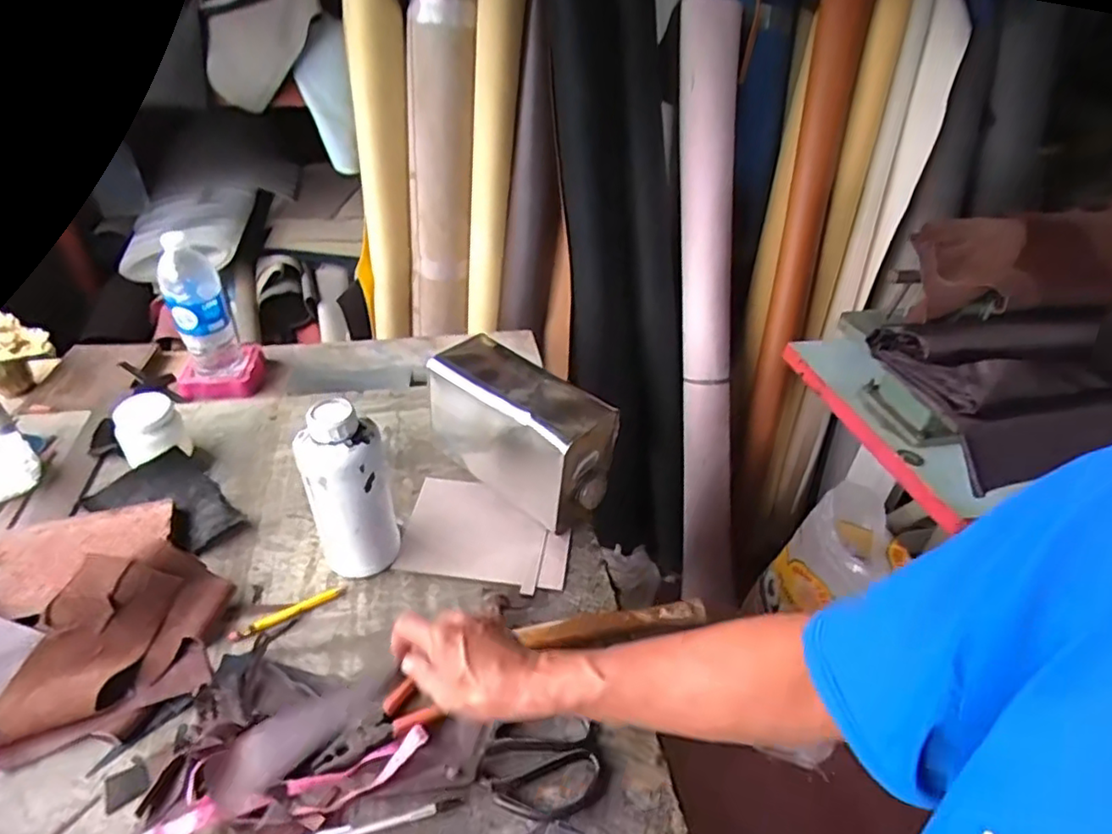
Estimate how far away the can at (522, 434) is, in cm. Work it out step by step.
Edge pixels: (427, 373), (607, 485)
Real span ≈ 27.5 cm
Span in pixels = √((607 - 427)² + (485 - 373)²) = 212 px
Focal length ≈ 640 px
Depth = focal length · real span / span in pixels = 640 · 27.5 / 212 = 83.0 cm
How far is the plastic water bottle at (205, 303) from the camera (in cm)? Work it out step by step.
Edge pixels: (171, 230), (221, 376)
Real span ≈ 23.6 cm
Span in pixels = √((221 - 171)² + (376 - 230)²) = 154 px
Depth = focal length · real span / span in pixels = 640 · 23.6 / 154 = 98.1 cm
